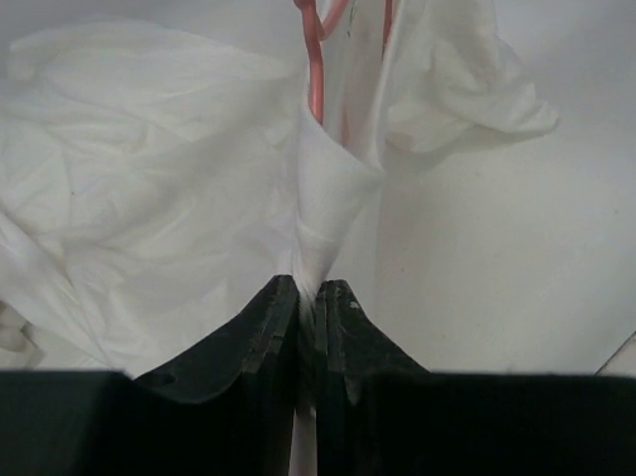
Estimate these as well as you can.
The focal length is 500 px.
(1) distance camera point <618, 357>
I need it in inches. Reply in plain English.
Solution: 18.3 in from the camera.
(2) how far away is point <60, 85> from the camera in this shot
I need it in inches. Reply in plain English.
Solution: Roughly 20.1 in from the viewpoint.
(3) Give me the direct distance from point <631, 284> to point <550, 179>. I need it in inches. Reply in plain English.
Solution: approx 5.1 in
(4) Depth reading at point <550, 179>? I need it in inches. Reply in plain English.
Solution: Estimated at 19.9 in.
